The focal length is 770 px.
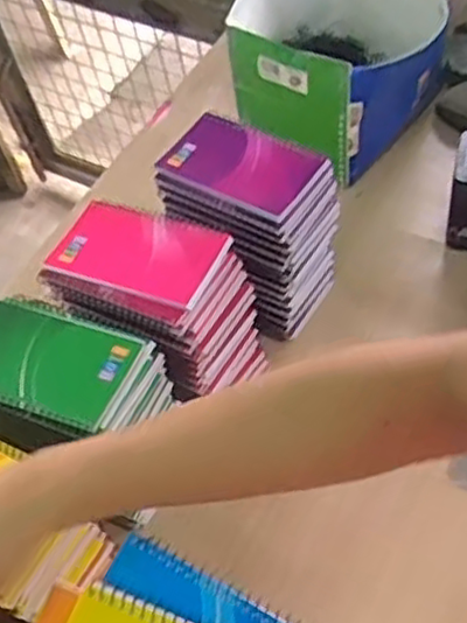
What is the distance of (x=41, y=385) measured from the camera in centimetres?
58.6

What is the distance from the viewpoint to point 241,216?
68.6 cm

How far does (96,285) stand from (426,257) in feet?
1.233

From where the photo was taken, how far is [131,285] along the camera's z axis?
64.2 cm

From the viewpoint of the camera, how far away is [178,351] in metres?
0.654

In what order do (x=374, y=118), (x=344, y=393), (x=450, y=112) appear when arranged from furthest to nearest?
(x=450, y=112) → (x=374, y=118) → (x=344, y=393)

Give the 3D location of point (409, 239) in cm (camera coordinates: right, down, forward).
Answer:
(19.7, -7.7, 86.5)

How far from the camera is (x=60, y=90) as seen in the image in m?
2.398

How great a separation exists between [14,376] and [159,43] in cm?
150.6

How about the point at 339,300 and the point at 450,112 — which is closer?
the point at 339,300

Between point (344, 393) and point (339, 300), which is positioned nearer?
point (344, 393)

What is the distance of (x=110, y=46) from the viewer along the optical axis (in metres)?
2.090

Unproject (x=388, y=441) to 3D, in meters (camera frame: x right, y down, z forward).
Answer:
(0.077, 0.065, 0.371)

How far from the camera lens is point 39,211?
2.632 m

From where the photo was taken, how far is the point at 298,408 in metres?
0.372

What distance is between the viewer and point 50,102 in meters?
2.471

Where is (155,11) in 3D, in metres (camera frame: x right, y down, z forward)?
(-0.162, -0.647, 1.868)

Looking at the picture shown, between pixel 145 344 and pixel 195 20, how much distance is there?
1369 mm

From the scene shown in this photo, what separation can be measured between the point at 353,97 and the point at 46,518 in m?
0.631

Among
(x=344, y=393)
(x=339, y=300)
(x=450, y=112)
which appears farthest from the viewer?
(x=450, y=112)

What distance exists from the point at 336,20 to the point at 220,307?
566mm

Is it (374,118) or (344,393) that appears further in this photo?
(374,118)

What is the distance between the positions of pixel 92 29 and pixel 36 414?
1695 millimetres
